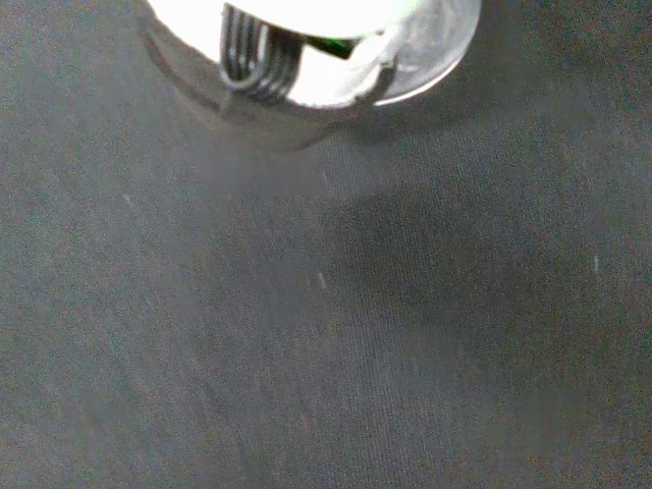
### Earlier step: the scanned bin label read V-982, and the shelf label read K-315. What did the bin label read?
The bin label read V-982.

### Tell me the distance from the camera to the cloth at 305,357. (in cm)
14.0

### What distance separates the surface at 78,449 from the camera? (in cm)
13.9

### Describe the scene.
A dark grey, fabric-like surface with a few small pale flecks fills most of the view. At the top edge are a bright white shape, a black ribbed part, a clear rounded piece and a bit of green. The picture is grainy and somewhat blurry.

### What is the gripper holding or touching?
It isn't clear from this view whether the gripper is holding or touching anything.

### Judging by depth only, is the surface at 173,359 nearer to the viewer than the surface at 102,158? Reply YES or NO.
YES

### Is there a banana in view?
No, there isn't.

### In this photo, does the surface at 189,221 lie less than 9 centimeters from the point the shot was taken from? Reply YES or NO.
NO

